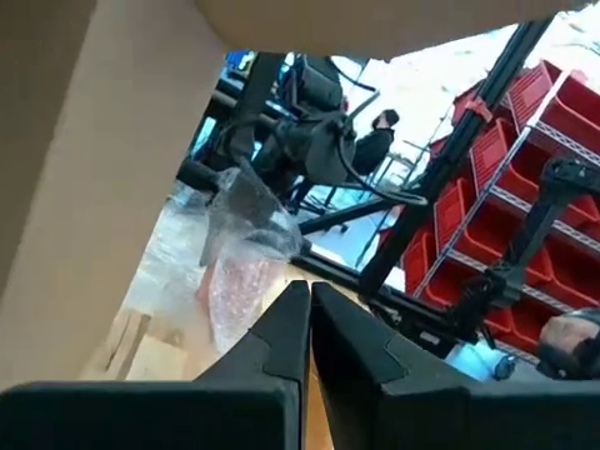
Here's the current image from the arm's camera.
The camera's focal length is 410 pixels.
**Question:** Along the gripper's forward direction, how far do the fingertips have left to the pink mug at column 236, row 286? [centimetres] Format: JSON
**Answer:** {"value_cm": 34.7}

**Question:** Compute the lateral displacement of the pink mug at column 236, row 286 from the center of the fingertips. [centimetres] Format: JSON Use signs: + is right.
**Answer:** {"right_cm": -6.0}

